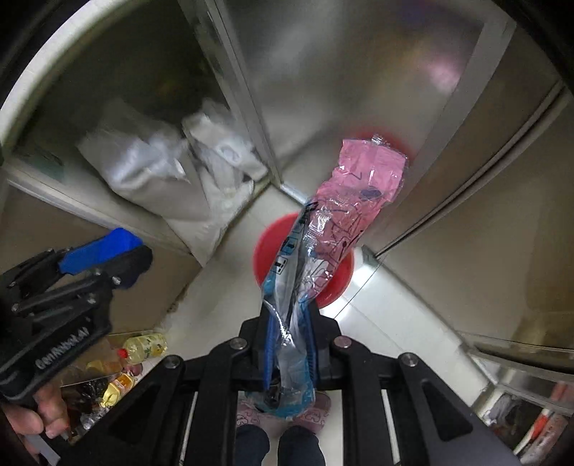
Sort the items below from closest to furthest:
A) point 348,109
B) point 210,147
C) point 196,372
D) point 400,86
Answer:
point 196,372
point 400,86
point 348,109
point 210,147

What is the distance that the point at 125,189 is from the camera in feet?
1.023

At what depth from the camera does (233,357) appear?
2.78 inches

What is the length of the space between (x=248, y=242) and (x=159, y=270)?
29.4 centimetres

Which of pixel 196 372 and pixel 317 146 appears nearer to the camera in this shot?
pixel 196 372

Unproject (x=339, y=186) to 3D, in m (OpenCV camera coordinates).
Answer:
(0.032, -0.036, 0.133)

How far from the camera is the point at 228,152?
1.560 ft

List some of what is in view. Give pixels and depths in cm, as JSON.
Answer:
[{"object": "red bin", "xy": [267, 251], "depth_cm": 46.8}]

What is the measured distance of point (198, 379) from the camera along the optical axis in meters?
0.064

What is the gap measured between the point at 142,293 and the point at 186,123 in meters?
0.435

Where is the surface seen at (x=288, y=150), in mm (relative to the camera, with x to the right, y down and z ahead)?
(0, -191, 423)

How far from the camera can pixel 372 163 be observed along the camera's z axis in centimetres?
14.0

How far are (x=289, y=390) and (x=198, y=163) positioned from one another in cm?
52.5

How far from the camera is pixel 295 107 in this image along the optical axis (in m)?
0.263

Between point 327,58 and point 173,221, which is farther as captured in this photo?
point 173,221

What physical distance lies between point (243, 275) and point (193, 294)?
0.201m

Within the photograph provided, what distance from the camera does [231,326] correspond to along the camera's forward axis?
2.148 feet

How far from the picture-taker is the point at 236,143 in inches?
18.44
